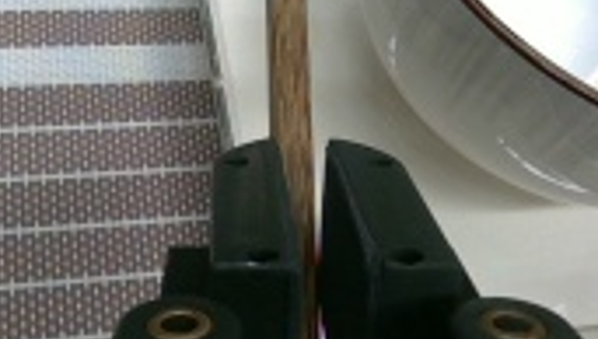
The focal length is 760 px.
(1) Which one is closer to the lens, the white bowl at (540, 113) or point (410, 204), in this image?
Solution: point (410, 204)
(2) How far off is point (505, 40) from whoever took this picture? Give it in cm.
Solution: 13.2 cm
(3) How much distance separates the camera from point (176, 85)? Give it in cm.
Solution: 18.8 cm
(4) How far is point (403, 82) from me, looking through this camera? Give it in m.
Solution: 0.165 m
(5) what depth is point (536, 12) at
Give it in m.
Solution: 0.189 m
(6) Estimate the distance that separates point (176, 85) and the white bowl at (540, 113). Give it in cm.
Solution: 8.9 cm
